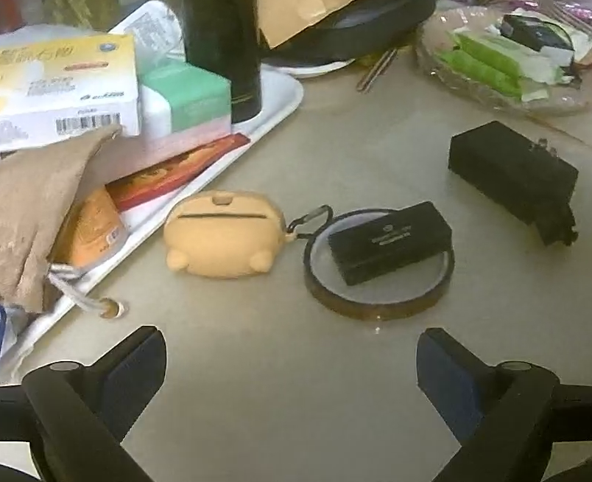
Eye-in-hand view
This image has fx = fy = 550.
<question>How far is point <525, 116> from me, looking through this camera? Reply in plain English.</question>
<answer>The camera sees point <525, 116> at a depth of 46 cm.</answer>
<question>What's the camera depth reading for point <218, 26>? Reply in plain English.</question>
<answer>The distance from the camera to point <218, 26> is 41 cm.</answer>
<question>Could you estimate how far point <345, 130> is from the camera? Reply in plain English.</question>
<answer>The range from the camera to point <345, 130> is 45 cm.</answer>
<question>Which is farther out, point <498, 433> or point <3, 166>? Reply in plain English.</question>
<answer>Between point <498, 433> and point <3, 166>, the one lying at greater depth is point <3, 166>.</answer>
